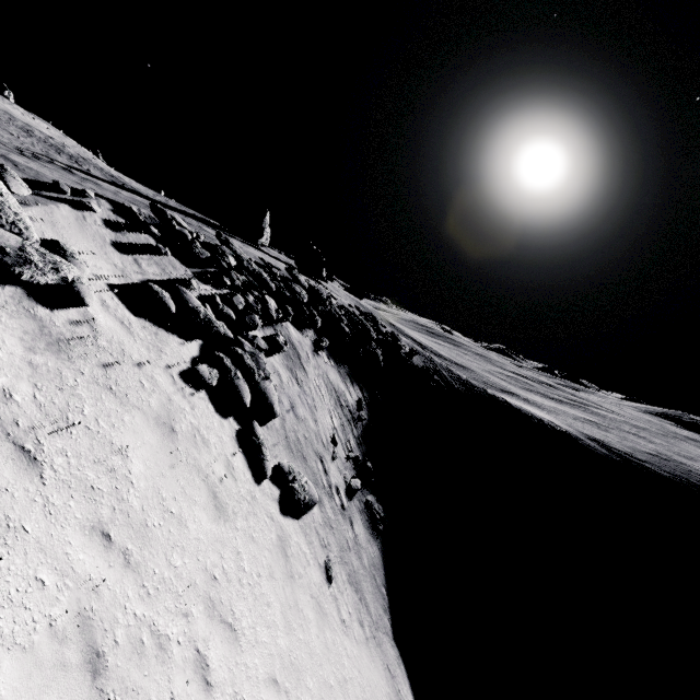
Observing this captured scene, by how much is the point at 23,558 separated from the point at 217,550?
405 cm

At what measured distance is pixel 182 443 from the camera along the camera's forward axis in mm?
8508

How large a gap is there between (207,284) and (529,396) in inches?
3209

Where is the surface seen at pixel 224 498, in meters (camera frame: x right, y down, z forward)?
(-3.24, 3.83, 9.05)

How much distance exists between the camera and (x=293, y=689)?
8.23m

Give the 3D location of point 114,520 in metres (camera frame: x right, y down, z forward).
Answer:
(-4.06, 2.93, 6.02)

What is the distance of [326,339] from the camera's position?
22.2m

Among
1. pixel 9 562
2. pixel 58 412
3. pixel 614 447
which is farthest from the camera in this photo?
pixel 614 447

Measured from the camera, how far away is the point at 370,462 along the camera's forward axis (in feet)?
66.6

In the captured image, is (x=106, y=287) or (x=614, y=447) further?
(x=614, y=447)

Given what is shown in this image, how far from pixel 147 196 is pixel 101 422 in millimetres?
47901

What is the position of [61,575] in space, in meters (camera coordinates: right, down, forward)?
(-4.02, 3.15, 4.88)

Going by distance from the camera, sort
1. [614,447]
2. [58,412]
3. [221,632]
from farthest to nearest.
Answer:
[614,447]
[221,632]
[58,412]

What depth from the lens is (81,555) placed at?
5.27 meters

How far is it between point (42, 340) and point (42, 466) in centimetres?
251

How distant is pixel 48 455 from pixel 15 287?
3.47m

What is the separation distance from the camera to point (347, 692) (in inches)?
394

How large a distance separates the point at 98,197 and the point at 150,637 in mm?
13536

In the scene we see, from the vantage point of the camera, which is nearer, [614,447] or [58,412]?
[58,412]

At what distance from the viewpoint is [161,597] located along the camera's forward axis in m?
6.18

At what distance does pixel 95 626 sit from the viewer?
4.99 m

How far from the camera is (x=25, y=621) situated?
4273 mm

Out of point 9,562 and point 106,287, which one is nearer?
point 9,562
